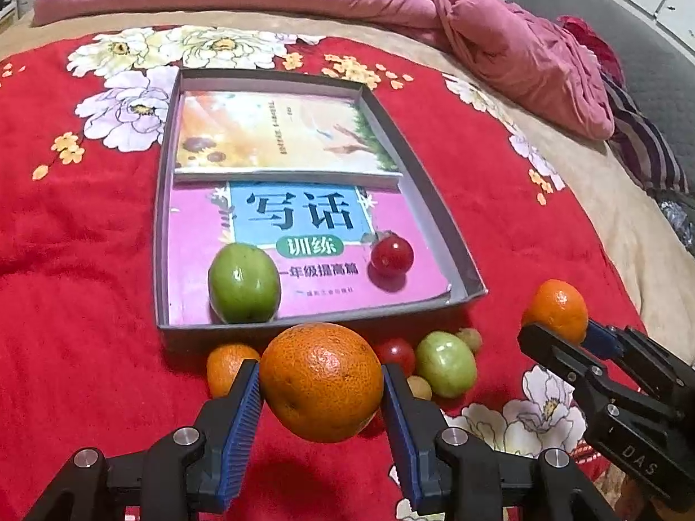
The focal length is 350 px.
**Is a gripper opening of 2.2 cm wide enough to fit around the orange @ column 322, row 381? (yes/no)**
No.

**is the orange @ column 322, row 381 down or up from the apple @ column 244, row 283 in the photo? one word answer**
Down.

**Which way must the tomato @ column 392, row 255 move to reach the apple @ column 244, row 283, left or right?**
Left.

